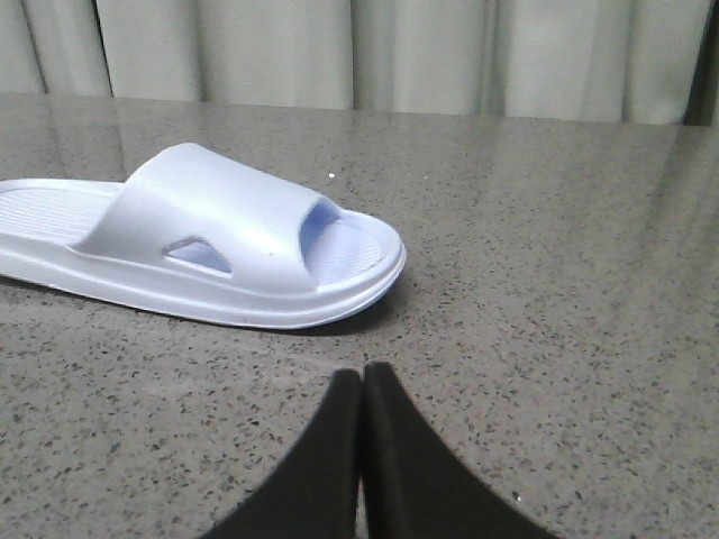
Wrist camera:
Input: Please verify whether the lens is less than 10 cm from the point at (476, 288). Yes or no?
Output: no
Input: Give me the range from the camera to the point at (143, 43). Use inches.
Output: 23.0 in
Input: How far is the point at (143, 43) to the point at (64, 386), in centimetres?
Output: 47.7 cm
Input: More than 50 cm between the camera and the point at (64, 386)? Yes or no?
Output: no
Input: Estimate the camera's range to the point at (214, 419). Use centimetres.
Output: 20.1 cm
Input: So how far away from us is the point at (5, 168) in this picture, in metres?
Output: 0.409 m
